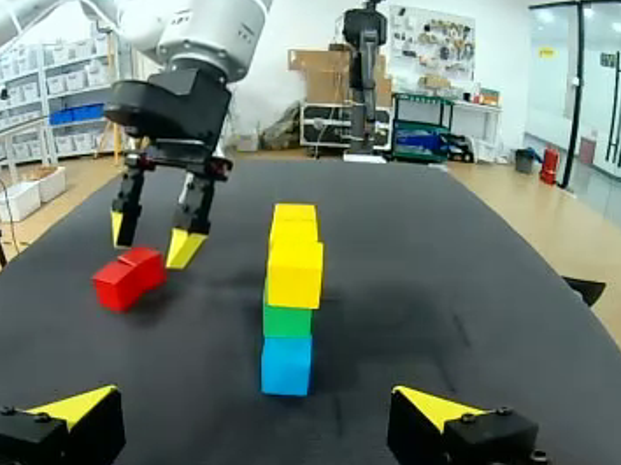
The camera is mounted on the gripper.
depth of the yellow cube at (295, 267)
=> Depth: 204 millimetres.
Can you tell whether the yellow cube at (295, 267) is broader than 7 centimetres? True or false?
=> false
